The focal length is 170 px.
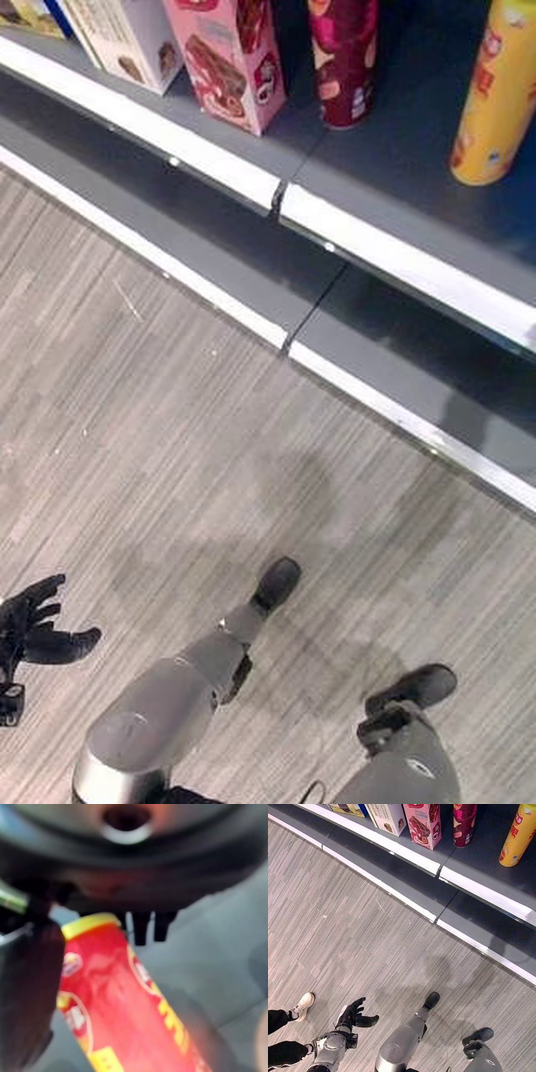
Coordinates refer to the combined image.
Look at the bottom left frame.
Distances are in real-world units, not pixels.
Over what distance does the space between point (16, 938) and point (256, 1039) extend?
0.919 ft

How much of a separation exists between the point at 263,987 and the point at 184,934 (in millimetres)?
154

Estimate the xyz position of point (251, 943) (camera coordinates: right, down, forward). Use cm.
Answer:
(19.9, 1.0, 28.1)

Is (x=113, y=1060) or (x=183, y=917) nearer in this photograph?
(x=113, y=1060)

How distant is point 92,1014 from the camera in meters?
0.118

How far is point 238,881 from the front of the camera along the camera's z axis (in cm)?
5.8

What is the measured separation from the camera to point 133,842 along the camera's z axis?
44 millimetres

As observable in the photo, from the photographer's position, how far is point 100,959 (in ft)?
0.401

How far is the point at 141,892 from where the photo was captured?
0.061 metres

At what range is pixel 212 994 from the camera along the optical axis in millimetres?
278

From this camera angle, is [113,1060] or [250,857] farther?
[113,1060]

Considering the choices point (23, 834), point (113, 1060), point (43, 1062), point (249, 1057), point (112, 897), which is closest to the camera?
point (23, 834)

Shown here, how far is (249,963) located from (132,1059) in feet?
0.857

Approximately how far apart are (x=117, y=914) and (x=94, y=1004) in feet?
0.236

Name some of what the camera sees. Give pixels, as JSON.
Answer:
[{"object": "red can", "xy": [124, 999]}]

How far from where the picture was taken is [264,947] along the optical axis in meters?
0.277

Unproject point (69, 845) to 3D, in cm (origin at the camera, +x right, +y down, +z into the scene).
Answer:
(-1.6, -2.3, 4.4)

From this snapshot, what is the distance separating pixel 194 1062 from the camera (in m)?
0.113
